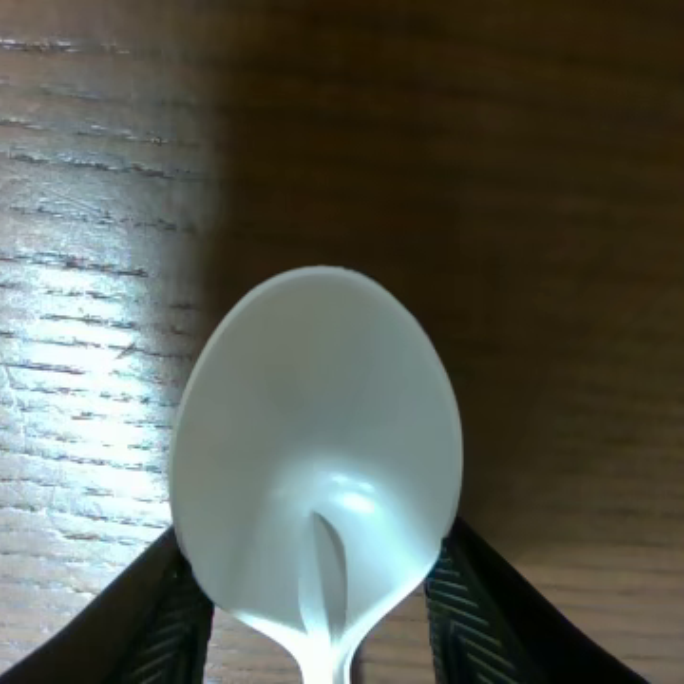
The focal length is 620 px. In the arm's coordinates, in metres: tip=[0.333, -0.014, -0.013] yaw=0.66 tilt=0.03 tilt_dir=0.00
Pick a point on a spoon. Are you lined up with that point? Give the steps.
Spoon: pixel (316, 453)
Spot straight below the gripper: (306, 565)
Gap right in the picture ~ 0.000 m
Gap up in the picture ~ 0.025 m
Picture right, in the arm's axes = (cos(yaw), sin(yaw)) = (cos(0.66), sin(0.66)) = (0.790, 0.613)
Picture up, in the arm's axes = (-sin(yaw), cos(yaw)) = (-0.613, 0.790)
Move = gap right * picture right + gap up * picture up = 0.000 * (0.790, 0.613) + 0.025 * (-0.613, 0.790) = (-0.015, 0.020) m
Goal = tip + move = (0.333, -0.014) + (-0.015, 0.020) = (0.318, 0.006) m
Length of the move = sqrt((-0.015)**2 + 0.020**2) = 0.025 m
Lined up (within 0.02 m)? 0.025 >= 0.02, so no
